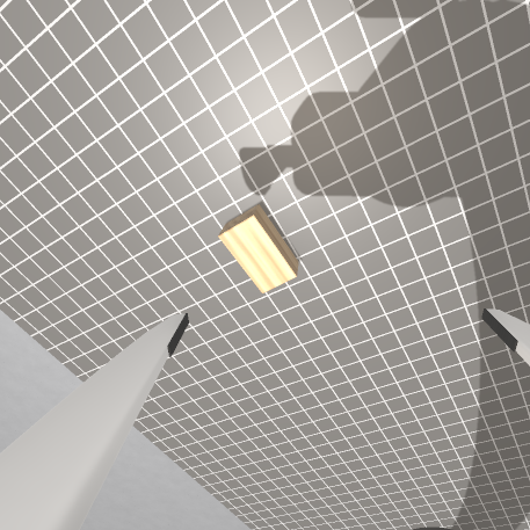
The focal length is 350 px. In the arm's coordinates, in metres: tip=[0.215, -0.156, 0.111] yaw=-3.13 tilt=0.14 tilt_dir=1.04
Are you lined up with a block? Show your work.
Block: at (260, 249)
Going straight down, the gripper lands at: (330, 210)
Offset right in the image ≈ -0.041 m
Offset up in the image ≈ -0.017 m
Image right, in the arm's axes = (cos(yaw), sin(yaw)) = (cos(-3.13), sin(-3.13)) = (-1.000, -0.012)
Image up, in the arm's axes = (-sin(yaw), cos(yaw)) = (0.012, -1.000)
Move = offset right · image right + offset up · image up = -0.041 · (-1.000, -0.012) + (-0.017) · (0.012, -1.000) = (0.041, 0.017) m
Goal = tip + move = (0.215, -0.156) + (0.041, 0.017) = (0.256, -0.139) m
Length of the move = √(0.041² + 0.017²) = 0.044 m
Lined up (within 0.02 m)? 0.044 ≥ 0.02, so no
